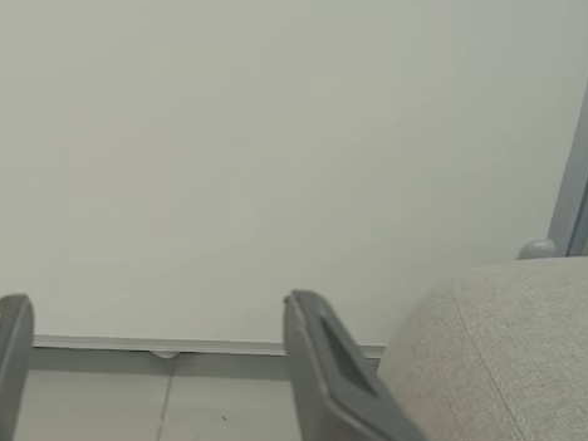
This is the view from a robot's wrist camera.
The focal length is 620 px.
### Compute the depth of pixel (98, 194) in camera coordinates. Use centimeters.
roughly 72.9 cm

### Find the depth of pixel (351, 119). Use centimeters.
roughly 72.3 cm

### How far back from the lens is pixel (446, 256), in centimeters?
roughly 81.9 cm

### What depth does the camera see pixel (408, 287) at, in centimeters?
roughly 83.3 cm

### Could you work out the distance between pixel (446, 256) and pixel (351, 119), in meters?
roughly 0.218 m

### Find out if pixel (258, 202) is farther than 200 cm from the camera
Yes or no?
no

